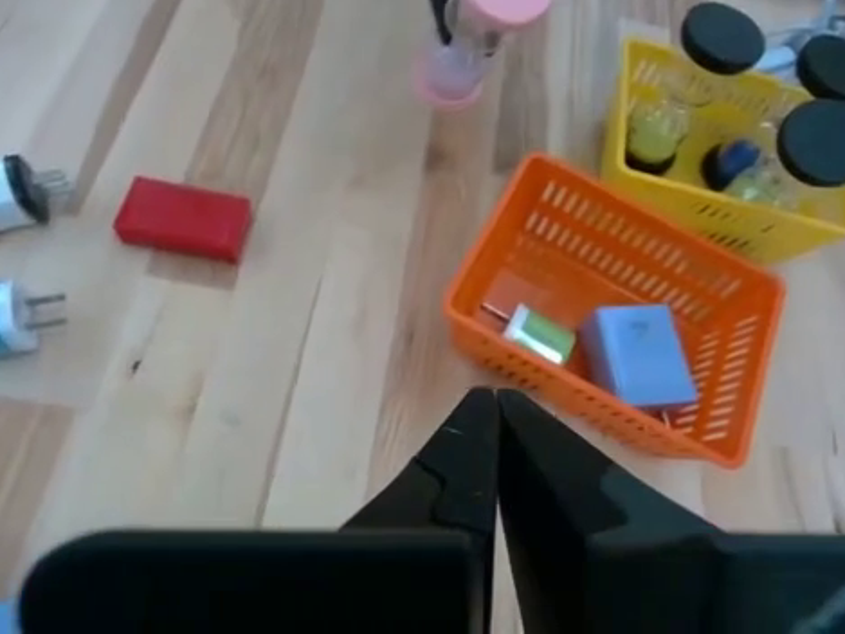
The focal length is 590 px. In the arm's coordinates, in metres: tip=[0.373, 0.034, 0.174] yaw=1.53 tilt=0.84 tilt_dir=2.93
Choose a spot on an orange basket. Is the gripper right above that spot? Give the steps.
Orange basket: at (573, 254)
Where the gripper would land: (388, 532)
Offset right in the image ≈ 0.104 m
Offset up in the image ≈ 0.158 m
Image right, in the arm's axes = (cos(yaw), sin(yaw)) = (cos(1.53), sin(1.53)) = (0.041, 0.999)
Image up, in the arm's axes = (-sin(yaw), cos(yaw)) = (-0.999, 0.041)
Move = offset right · image right + offset up · image up = 0.104 · (0.041, 0.999) + 0.158 · (-0.999, 0.041) = (-0.154, 0.110) m
New position = tip + move = (0.373, 0.034) + (-0.154, 0.110) = (0.219, 0.144) m
Distance to move = √((-0.154)² + 0.110²) = 0.189 m
Lined up (within 0.02 m)? 0.189 ≥ 0.02, so no
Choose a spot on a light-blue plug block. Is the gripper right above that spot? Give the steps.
Light-blue plug block: at (629, 337)
Where the gripper would land: (388, 532)
Offset right in the image ≈ 0.119 m
Offset up in the image ≈ 0.096 m
Image right, in the arm's axes = (cos(yaw), sin(yaw)) = (cos(1.53), sin(1.53)) = (0.041, 0.999)
Image up, in the arm's axes = (-sin(yaw), cos(yaw)) = (-0.999, 0.041)
Move = offset right · image right + offset up · image up = 0.119 · (0.041, 0.999) + 0.096 · (-0.999, 0.041) = (-0.091, 0.123) m
New position = tip + move = (0.373, 0.034) + (-0.091, 0.123) = (0.282, 0.157) m
Distance to move = √((-0.091)² + 0.123²) = 0.153 m
Lined up (within 0.02 m)? 0.153 ≥ 0.02, so no
